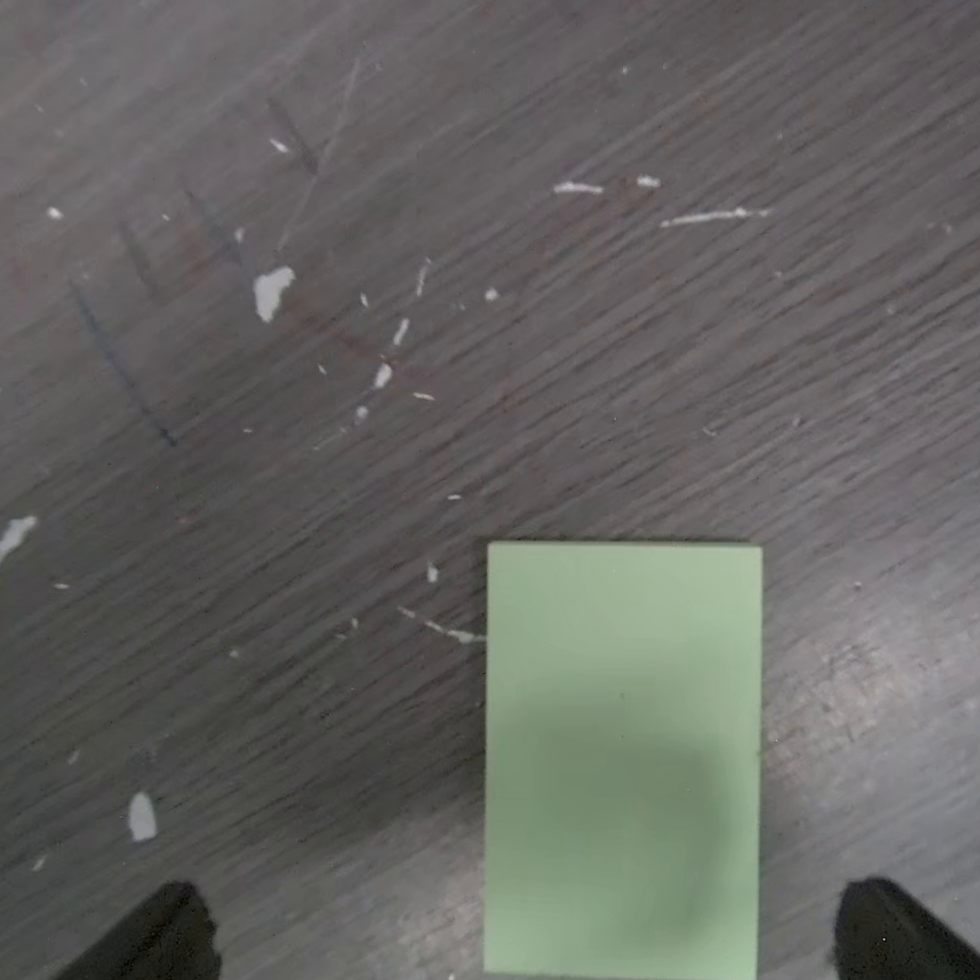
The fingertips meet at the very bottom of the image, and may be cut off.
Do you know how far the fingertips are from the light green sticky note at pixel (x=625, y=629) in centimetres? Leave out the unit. 5.4
